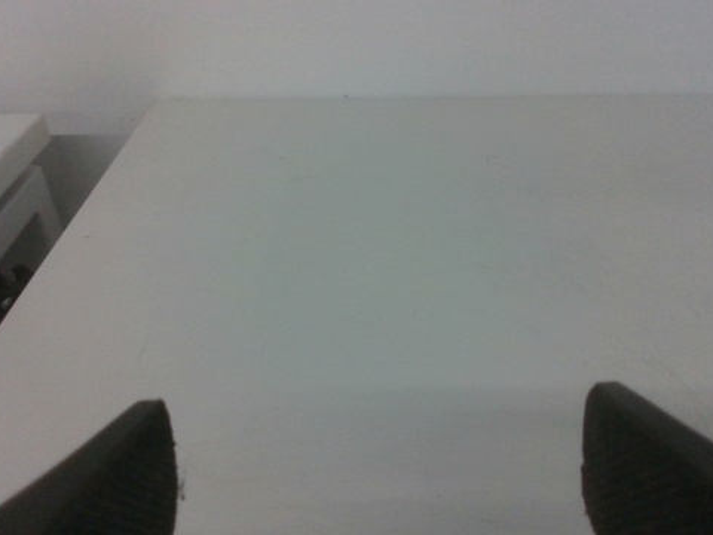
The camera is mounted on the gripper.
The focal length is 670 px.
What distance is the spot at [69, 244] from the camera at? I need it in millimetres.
About 422mm
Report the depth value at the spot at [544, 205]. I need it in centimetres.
About 44.8cm
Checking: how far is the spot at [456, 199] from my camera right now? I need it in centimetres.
About 45.8cm
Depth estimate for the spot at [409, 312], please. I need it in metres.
About 0.357m
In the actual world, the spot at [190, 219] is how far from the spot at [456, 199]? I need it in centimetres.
About 17.8cm
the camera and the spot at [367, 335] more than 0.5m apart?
Nope
